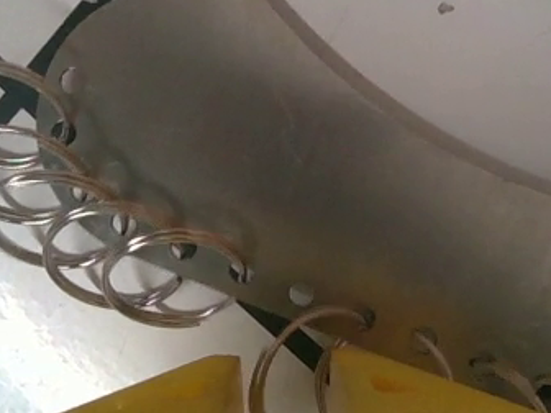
Measured from the camera, point (515, 246) is ten centimetres away.
The estimated depth of point (115, 81) from the camera is eleven centimetres.
The depth of point (471, 123) is ten centimetres.
Point (394, 122) sits ten centimetres from the camera.
As far as I can tell, point (358, 263) is eleven centimetres from the camera.
The estimated depth of point (43, 285) from the camera is eleven centimetres.
The depth of point (400, 151) is ten centimetres.
